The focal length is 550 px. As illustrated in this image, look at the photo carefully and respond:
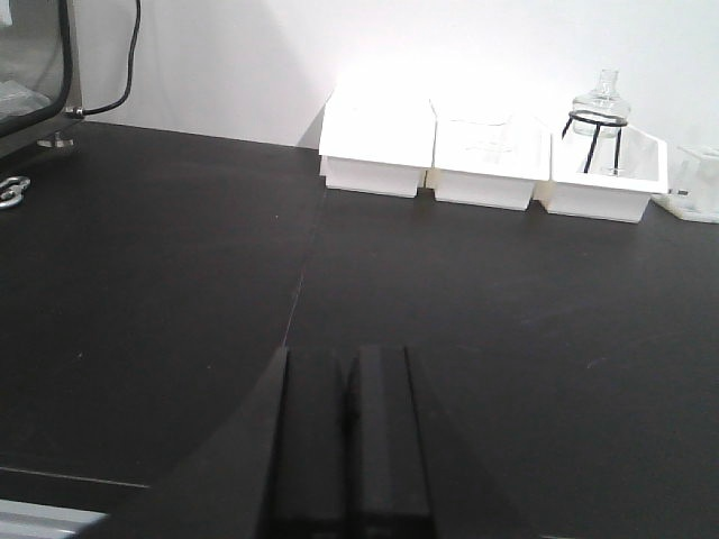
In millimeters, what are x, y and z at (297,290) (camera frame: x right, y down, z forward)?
(-43, 41, 514)

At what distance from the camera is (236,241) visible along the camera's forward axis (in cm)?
59.8

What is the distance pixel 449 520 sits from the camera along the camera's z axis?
6.7 cm

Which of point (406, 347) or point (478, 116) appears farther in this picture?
point (478, 116)

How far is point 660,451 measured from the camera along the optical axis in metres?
0.368

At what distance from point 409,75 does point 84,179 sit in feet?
1.710

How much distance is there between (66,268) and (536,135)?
0.617m

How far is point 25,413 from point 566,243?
597mm

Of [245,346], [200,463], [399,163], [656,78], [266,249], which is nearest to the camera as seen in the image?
[200,463]

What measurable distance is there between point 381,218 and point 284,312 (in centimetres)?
26.7

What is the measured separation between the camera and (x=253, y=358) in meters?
0.413

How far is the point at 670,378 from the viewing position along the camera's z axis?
445 millimetres

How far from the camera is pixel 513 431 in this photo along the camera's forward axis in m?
0.372

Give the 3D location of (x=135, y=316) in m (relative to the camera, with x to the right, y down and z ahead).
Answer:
(-0.168, 0.057, 0.451)

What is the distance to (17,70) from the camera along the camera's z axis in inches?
31.74

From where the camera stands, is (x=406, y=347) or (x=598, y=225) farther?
(x=598, y=225)

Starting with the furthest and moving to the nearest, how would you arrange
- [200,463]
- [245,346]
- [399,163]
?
[399,163]
[245,346]
[200,463]

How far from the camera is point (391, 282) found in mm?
549

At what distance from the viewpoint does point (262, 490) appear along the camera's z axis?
70mm

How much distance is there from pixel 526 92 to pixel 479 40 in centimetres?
11.7

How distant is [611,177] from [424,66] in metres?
0.344

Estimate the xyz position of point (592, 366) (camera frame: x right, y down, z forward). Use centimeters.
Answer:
(20.1, 9.8, 45.2)

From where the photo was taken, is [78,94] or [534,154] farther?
[78,94]
